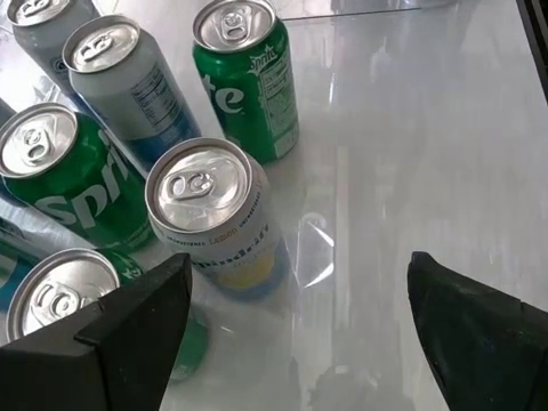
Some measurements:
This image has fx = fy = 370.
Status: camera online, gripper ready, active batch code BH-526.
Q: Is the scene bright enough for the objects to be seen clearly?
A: Yes, the scene is bright enough for the objects to be seen clearly.
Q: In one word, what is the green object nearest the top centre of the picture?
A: Can
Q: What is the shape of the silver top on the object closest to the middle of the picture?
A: Round, like a disc
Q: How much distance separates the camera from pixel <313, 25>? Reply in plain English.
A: Roughly 40.8 centimeters from the viewpoint.
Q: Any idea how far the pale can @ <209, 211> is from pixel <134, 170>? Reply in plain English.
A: 11.7 centimeters or so.
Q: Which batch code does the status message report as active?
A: BH-526
